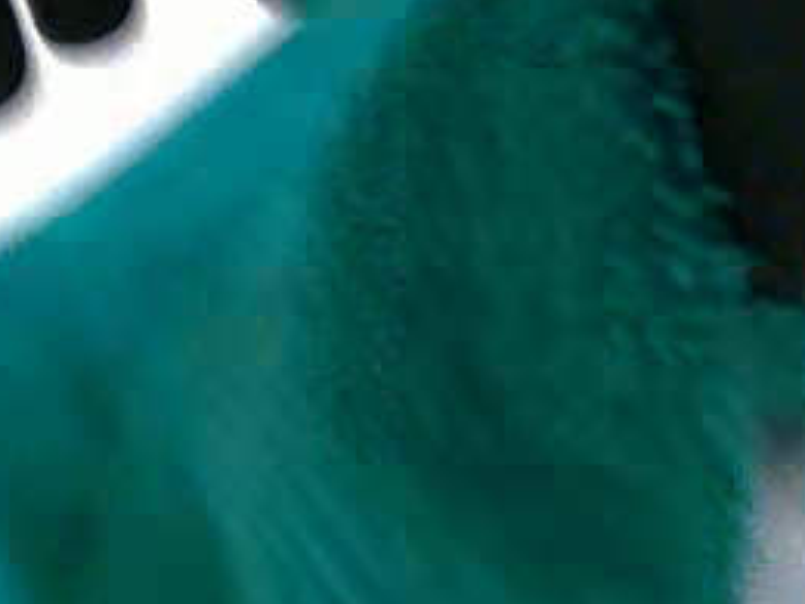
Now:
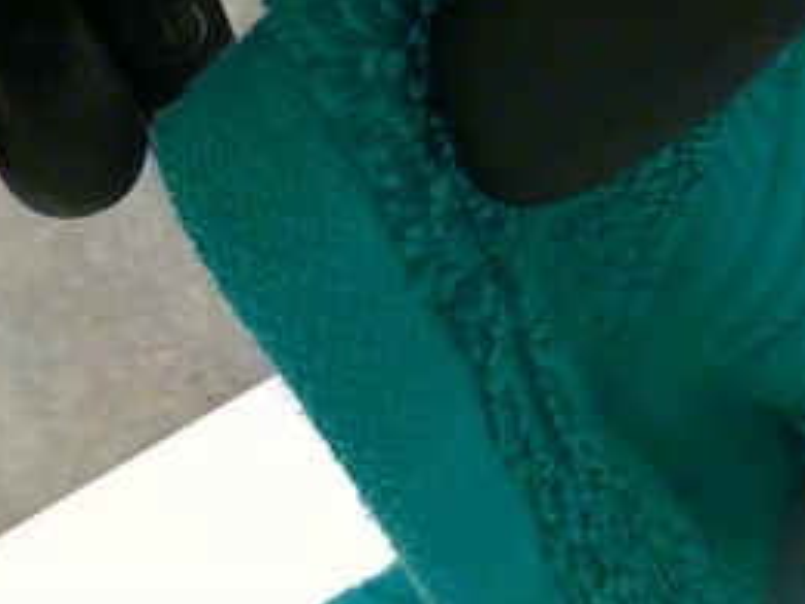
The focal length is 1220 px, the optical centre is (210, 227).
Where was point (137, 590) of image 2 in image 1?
out of view
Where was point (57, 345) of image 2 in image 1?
out of view
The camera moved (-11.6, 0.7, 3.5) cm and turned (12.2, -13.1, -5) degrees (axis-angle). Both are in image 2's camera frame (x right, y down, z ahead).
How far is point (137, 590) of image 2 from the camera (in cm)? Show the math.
Match in image 1: out of view, so can't triangulate
Estimated depth ≈ 45.8 cm
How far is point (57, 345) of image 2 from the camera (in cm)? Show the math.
Match in image 1: out of view, so can't triangulate
Estimated depth ≈ 58.7 cm
